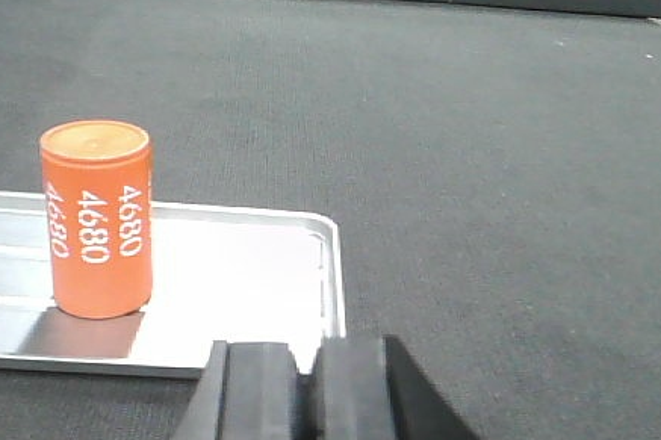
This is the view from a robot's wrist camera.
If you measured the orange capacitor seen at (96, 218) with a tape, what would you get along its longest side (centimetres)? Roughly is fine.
9 cm
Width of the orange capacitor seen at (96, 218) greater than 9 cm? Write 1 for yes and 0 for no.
0
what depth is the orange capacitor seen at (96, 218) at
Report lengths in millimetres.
322 mm
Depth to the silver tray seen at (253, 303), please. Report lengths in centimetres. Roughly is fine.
36 cm
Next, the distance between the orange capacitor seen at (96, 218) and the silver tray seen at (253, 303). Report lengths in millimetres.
87 mm
